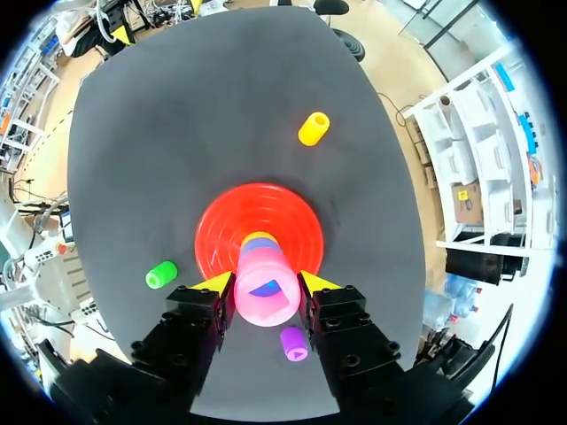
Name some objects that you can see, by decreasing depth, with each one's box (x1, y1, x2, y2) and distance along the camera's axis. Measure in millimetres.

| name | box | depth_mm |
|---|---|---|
| cardboard box | [406, 120, 423, 143] | 1067 |
| cardboard box | [415, 142, 431, 165] | 1051 |
| cardboard box | [424, 166, 438, 189] | 1045 |
| red plate | [195, 183, 323, 279] | 226 |
| purple cylinder | [280, 327, 308, 362] | 220 |
| yellow cylinder | [298, 112, 330, 146] | 215 |
| green cylinder | [145, 261, 178, 290] | 198 |

